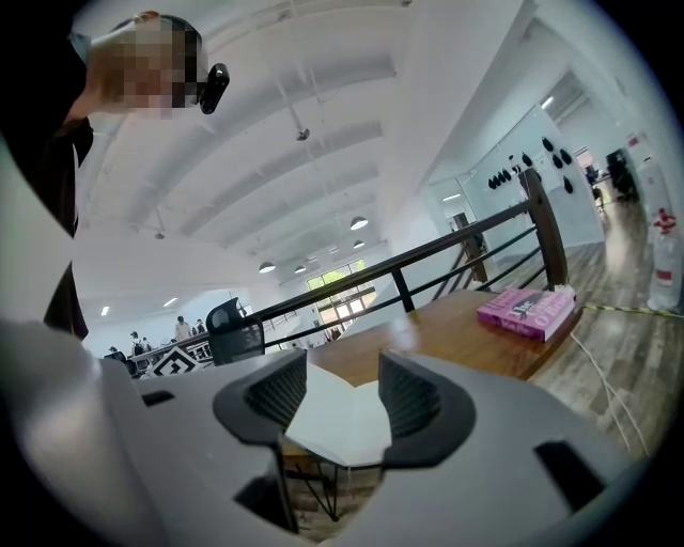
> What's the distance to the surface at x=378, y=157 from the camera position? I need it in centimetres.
around 367.3 centimetres
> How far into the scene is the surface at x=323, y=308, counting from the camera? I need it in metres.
around 7.193 metres
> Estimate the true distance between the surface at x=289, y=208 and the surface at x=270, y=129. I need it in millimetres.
around 2430 millimetres
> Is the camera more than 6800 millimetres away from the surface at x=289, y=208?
nope
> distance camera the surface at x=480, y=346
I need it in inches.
around 11.4 inches
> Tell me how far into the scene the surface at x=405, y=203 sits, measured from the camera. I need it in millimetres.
around 3874 millimetres
